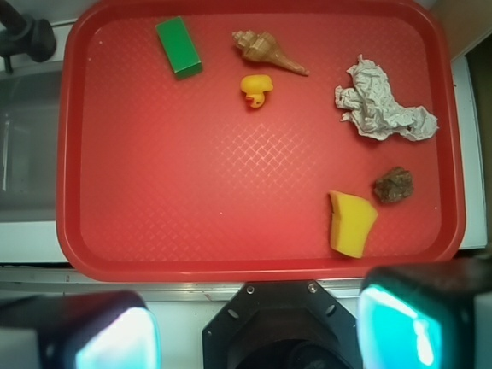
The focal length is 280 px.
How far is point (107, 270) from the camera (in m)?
0.265
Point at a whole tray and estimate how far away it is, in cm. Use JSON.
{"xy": [84, 170], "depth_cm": 27.9}
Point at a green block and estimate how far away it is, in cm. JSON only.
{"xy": [179, 48], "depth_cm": 28.1}
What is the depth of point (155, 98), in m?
0.286
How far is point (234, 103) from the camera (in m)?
0.288
